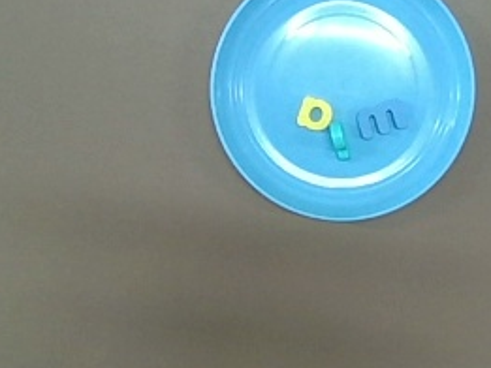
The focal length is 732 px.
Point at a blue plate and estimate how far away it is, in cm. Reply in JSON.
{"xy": [343, 12], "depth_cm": 55.7}
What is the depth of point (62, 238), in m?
0.578
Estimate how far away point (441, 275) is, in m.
0.584
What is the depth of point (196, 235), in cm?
57.9
